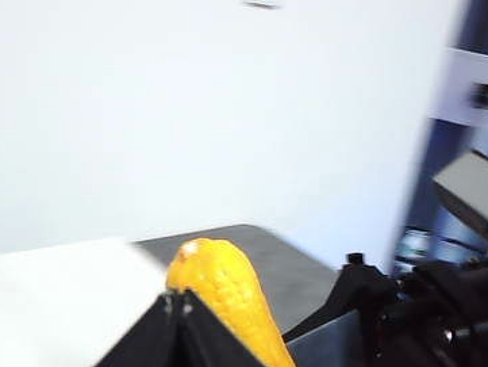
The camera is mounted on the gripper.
[INFO] claw tip to the cob seen at (237,301) distance: 0.036 m.
